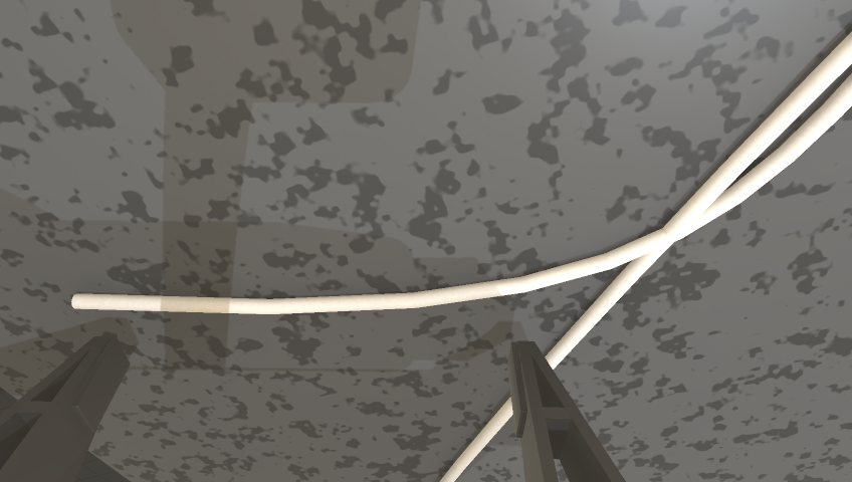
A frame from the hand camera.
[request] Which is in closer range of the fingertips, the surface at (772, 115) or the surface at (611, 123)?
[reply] the surface at (611, 123)
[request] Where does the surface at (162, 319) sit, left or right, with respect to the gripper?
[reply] left
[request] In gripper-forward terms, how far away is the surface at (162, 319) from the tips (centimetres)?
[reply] approx. 1cm
